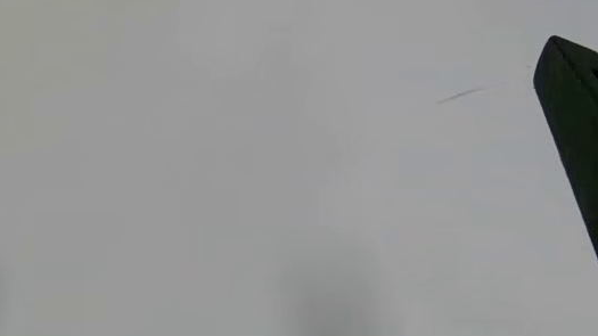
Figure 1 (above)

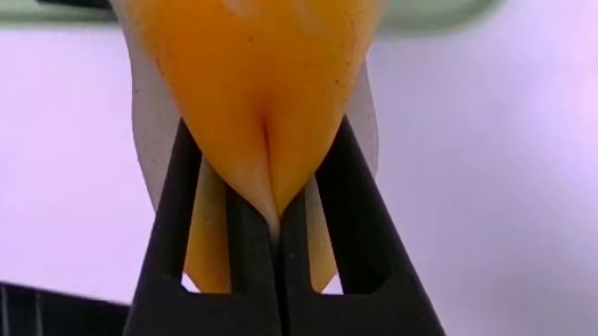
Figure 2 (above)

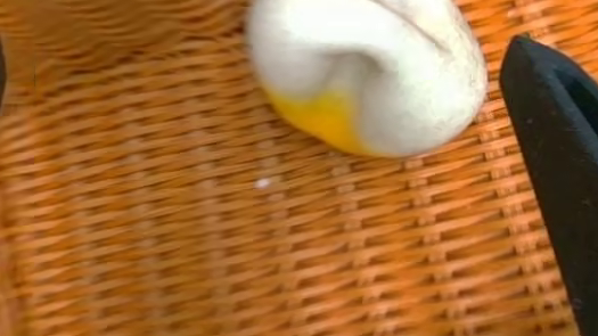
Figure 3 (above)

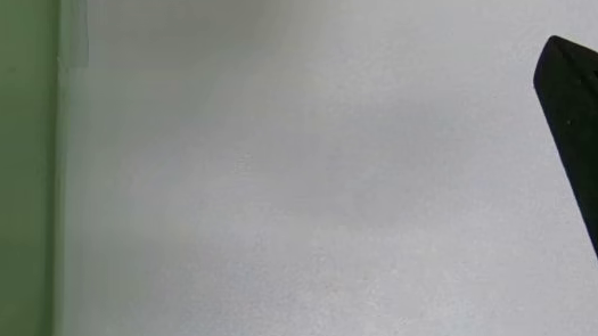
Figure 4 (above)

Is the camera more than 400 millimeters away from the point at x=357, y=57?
nope

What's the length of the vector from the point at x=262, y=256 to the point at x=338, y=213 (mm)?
roughly 28 millimeters

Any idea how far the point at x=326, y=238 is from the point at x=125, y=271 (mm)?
roughly 64 millimeters

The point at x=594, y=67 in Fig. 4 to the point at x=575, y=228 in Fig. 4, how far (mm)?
roughly 156 millimeters

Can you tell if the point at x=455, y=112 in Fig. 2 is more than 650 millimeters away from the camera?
nope

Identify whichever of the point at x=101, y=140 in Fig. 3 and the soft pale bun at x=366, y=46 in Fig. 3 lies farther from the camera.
the point at x=101, y=140 in Fig. 3

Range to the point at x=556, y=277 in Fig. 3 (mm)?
roughly 240 millimeters

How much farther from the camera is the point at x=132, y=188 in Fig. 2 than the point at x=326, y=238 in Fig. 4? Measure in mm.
122 millimeters

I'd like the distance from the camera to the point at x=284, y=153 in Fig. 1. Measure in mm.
roughly 252 millimeters

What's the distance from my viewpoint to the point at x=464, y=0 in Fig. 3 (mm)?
roughly 245 millimeters

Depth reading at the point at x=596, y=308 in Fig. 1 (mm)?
roughly 225 millimeters

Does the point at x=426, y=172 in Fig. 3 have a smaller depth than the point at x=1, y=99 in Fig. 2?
yep

